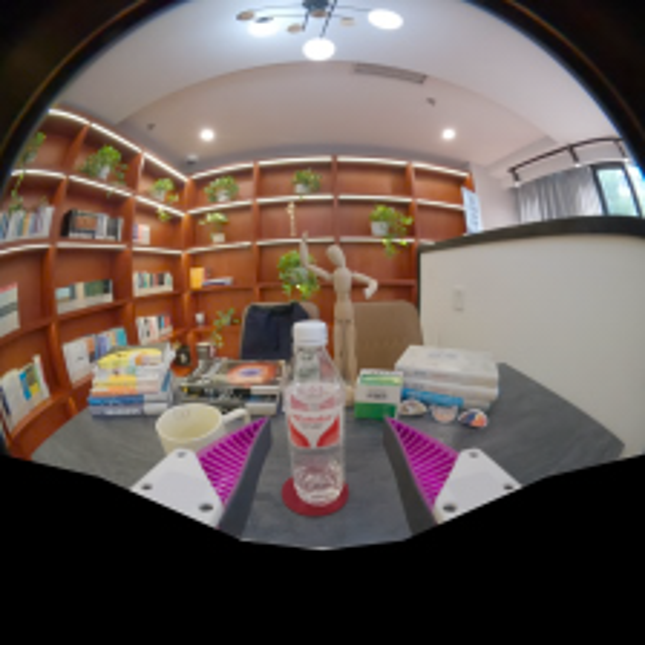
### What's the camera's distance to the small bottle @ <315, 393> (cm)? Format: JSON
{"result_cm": 22.0}

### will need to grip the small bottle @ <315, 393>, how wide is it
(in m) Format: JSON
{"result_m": 0.055}

